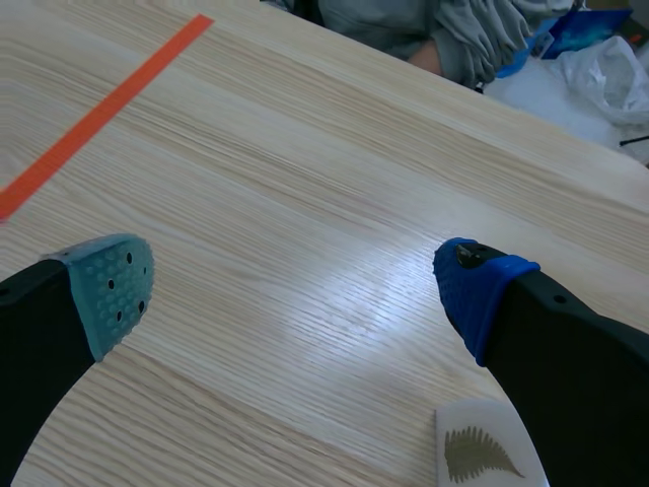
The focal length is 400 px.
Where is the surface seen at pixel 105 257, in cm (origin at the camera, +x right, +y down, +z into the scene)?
(-5.7, 0.4, 10.1)

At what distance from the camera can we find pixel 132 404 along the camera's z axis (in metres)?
0.255

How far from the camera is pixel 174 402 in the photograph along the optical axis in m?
0.260

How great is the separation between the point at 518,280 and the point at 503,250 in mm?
305

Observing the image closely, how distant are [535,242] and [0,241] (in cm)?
44.9

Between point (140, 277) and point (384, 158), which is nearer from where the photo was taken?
point (140, 277)

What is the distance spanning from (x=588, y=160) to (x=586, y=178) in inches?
1.13

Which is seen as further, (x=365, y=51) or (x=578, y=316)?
(x=365, y=51)

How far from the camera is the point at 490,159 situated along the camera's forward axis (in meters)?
0.421

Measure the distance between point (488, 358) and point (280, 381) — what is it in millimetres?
205

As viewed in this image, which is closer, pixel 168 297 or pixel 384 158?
pixel 168 297

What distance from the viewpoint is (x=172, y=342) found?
0.278 meters

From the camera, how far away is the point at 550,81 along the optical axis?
1305mm

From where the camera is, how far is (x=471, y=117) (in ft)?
1.465

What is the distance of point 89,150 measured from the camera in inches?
13.31

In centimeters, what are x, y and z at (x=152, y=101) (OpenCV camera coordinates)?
(-17.0, -13.3, 37.6)

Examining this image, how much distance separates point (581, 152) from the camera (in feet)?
1.488
